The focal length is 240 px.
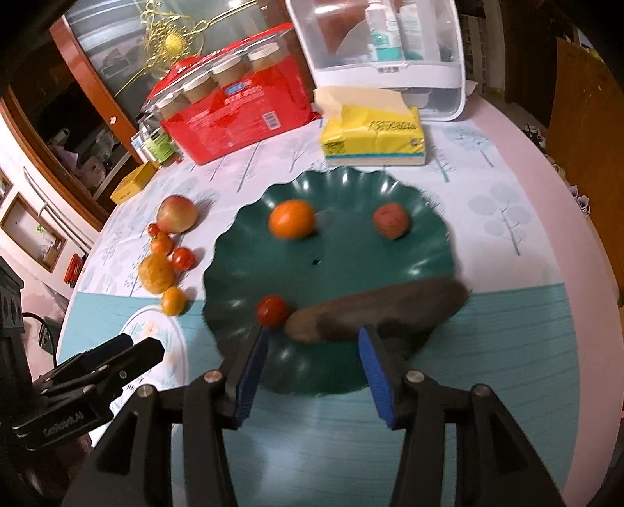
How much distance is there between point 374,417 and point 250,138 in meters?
0.495

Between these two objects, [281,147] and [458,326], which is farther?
[281,147]

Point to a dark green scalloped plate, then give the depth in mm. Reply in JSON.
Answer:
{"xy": [351, 374], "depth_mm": 154}

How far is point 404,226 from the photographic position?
0.197 metres

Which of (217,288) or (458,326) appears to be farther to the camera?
(217,288)

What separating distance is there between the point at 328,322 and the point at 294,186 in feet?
0.611

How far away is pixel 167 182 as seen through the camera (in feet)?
1.642

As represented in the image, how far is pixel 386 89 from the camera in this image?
270mm

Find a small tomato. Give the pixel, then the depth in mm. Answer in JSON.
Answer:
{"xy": [273, 310], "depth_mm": 194}

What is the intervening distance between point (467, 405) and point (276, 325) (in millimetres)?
160

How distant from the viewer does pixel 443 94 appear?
10.64 inches

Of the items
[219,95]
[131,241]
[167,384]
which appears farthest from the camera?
[131,241]

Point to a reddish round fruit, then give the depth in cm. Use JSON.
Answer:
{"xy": [391, 220], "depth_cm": 20.1}

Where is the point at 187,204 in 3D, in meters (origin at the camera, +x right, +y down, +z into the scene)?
(-0.191, -0.097, 0.319)

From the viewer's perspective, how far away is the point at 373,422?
0.149 metres

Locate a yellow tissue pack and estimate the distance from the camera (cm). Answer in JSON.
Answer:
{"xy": [373, 135], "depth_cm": 25.0}

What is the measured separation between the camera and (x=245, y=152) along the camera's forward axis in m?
0.424

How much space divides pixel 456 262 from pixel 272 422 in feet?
0.711

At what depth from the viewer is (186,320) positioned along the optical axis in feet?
0.825

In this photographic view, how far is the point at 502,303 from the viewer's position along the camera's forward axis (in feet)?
0.520

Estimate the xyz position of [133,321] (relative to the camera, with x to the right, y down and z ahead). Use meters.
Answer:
(-0.275, 0.081, 0.283)

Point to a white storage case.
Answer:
(386, 51)
